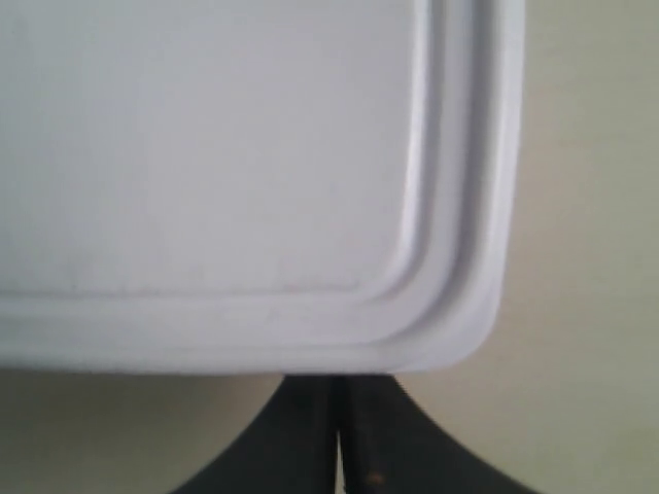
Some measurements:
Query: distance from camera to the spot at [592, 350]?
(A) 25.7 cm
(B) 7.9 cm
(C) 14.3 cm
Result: C
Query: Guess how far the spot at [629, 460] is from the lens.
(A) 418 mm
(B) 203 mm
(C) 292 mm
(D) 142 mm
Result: D
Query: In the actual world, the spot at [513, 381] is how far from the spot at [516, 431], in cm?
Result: 1.5 cm.
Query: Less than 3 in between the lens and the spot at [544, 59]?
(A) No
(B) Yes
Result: A
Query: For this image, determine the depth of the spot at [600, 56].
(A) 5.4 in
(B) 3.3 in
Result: A
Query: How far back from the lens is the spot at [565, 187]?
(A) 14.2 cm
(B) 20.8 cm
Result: A
